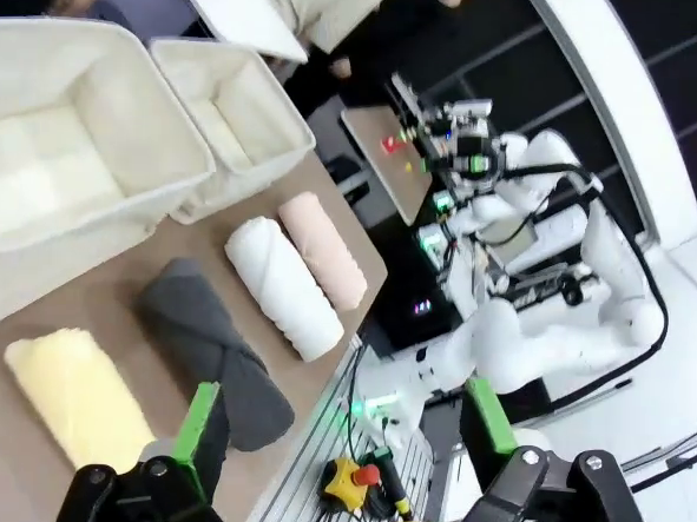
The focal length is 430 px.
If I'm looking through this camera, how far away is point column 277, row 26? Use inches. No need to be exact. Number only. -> 51
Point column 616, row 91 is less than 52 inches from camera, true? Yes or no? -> No
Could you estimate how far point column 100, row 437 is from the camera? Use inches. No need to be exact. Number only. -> 10
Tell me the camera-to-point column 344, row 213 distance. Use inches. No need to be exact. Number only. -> 40
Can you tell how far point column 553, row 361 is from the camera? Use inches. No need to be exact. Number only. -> 30
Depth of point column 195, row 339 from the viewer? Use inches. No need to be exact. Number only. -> 15
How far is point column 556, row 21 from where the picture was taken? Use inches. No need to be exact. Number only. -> 125
